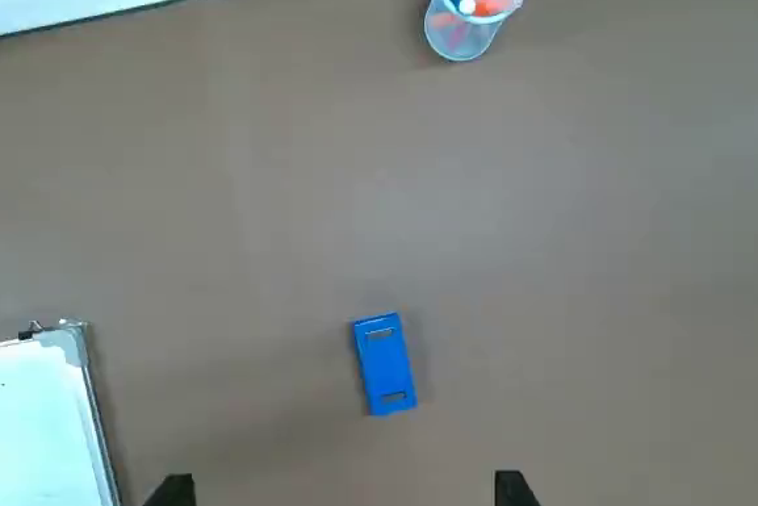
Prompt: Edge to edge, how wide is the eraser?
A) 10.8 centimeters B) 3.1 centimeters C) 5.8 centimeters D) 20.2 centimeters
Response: C

